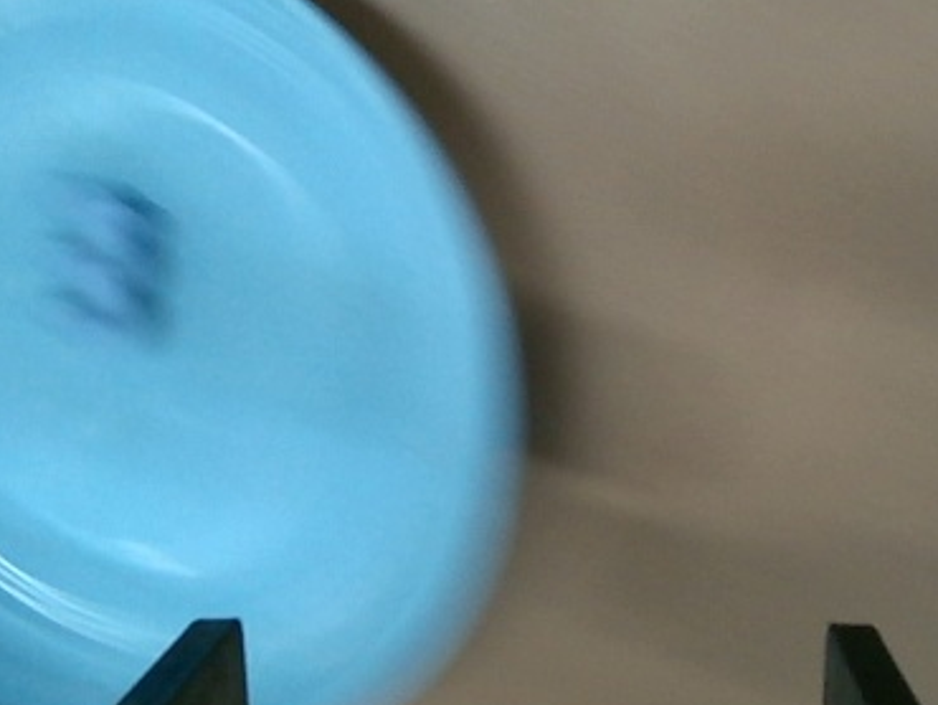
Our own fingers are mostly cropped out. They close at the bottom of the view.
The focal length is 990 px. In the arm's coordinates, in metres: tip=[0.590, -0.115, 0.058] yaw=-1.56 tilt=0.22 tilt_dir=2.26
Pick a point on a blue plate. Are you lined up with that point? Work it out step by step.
Blue plate: pixel (145, 336)
Where the gripper would land: (597, 519)
Error right in the picture: about -0.103 m
Error up in the picture: about 0.042 m
Picture right, in the arm's axes = (cos(yaw), sin(yaw)) = (cos(-1.56), sin(-1.56)) = (0.011, -1.000)
Picture up, in the arm's axes = (-sin(yaw), cos(yaw)) = (1.000, 0.011)
Move = error right * picture right + error up * picture up = -0.103 * (0.011, -1.000) + 0.042 * (1.000, 0.011) = (0.041, 0.103) m
Target = tip + move = (0.590, -0.115) + (0.041, 0.103) = (0.631, -0.012) m
Distance to move = sqrt(0.041^2 + 0.103^2) = 0.111 m
Lined up (within 0.02 m)? 0.111 >= 0.02, so no
